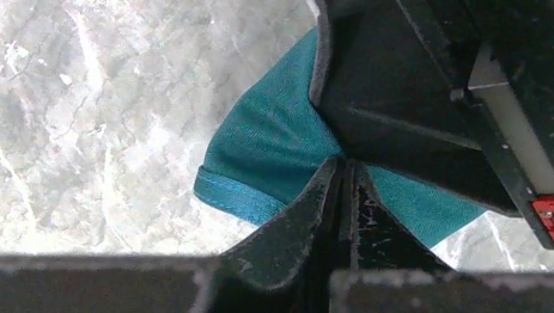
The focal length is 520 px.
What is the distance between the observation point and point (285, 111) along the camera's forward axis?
145 millimetres

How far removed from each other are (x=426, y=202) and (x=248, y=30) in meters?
0.080

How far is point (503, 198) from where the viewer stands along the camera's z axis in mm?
111

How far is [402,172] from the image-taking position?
137 mm

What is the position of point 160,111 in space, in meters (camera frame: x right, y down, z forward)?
(-0.039, -0.016, 0.186)

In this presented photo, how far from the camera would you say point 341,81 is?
0.125 metres

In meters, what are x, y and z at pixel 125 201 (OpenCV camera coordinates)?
(-0.054, 0.016, 0.202)

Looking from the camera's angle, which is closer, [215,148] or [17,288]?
[17,288]

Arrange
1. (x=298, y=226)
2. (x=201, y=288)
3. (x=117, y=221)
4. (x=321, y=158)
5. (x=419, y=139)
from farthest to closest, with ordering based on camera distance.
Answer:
(x=117, y=221) > (x=321, y=158) > (x=419, y=139) > (x=298, y=226) > (x=201, y=288)

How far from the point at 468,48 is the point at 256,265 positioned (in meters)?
0.046

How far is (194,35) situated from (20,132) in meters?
0.073

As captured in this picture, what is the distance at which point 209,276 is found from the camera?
0.036m

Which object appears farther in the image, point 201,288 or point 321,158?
point 321,158

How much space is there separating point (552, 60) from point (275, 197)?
98 mm

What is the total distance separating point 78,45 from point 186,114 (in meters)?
0.041

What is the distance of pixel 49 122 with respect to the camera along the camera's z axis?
19.4 cm

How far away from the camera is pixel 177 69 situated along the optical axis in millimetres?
180

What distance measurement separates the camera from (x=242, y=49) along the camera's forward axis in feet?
0.569

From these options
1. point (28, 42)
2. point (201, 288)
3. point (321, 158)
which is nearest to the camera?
point (201, 288)

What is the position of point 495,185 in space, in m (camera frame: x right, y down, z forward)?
(0.050, 0.007, 0.114)

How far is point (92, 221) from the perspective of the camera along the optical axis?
20.7cm

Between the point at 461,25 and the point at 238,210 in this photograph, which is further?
the point at 238,210

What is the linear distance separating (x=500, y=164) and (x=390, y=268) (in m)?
0.027
